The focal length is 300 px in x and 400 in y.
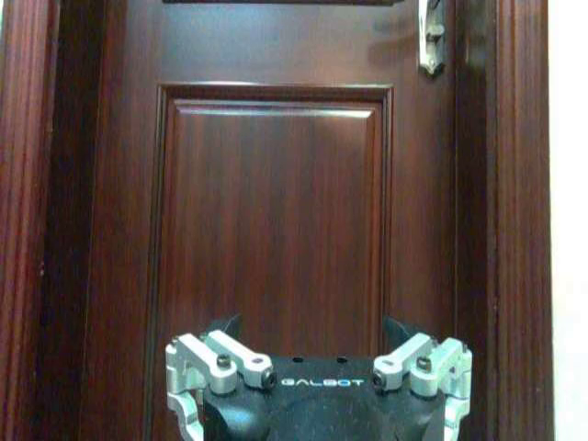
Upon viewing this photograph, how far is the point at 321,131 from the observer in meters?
0.57

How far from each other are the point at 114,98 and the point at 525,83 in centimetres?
71.7

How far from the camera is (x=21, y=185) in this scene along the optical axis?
0.46 metres

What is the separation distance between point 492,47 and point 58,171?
2.371 feet

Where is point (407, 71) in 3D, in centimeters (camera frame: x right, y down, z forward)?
(20.7, -21.9, 56.5)

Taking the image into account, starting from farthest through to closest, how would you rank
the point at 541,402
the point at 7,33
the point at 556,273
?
the point at 7,33
the point at 556,273
the point at 541,402

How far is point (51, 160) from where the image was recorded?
0.49 meters

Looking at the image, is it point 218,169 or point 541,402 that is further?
point 218,169

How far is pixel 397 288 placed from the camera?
550mm

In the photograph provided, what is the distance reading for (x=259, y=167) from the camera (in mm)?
575

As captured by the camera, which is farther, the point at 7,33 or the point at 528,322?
the point at 7,33

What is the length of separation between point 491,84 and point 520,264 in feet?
0.69

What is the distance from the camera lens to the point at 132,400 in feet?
1.85

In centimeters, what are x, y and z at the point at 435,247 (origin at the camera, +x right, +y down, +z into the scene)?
(25.1, 3.2, 54.8)

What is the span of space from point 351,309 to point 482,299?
0.21 meters

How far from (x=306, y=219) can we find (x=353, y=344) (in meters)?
0.20

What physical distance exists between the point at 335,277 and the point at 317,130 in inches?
8.44

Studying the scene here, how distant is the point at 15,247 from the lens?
45.6 centimetres

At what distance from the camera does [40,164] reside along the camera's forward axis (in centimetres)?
47.2

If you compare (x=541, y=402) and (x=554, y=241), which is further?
(x=554, y=241)

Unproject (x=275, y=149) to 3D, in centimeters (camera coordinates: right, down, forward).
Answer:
(-4.6, -10.8, 57.4)

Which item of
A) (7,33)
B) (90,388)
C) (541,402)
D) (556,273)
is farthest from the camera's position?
(90,388)

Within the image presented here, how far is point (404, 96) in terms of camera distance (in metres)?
0.56
